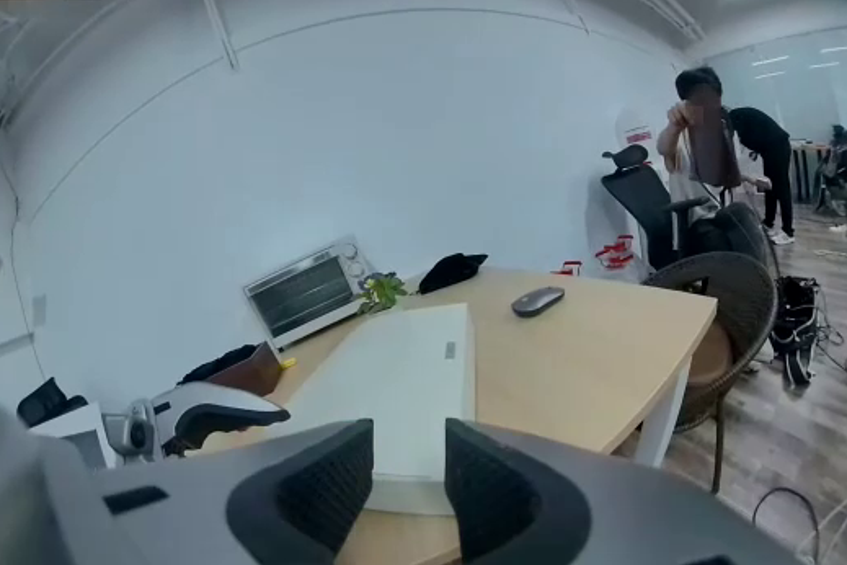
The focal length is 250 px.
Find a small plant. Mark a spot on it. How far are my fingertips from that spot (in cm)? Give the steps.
Where the fingertips would meet: at (392, 416), depth ≈ 10.7 cm
Small plant: at (381, 289), depth ≈ 52.6 cm
Forward = object depth - fingertip depth = 52.6 - 10.7 = 41.9 cm
Right of the fingertips ≈ -5.0 cm
Down from the fingertips ≈ -7.7 cm
Total distance = sqrt(forward^2 + right^2 + down^2) = sqrt(41.9^2 + (-5.0)^2 + (-7.7)^2) = 42.9 cm
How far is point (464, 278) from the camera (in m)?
0.77
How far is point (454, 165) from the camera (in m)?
1.08
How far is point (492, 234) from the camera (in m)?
1.19
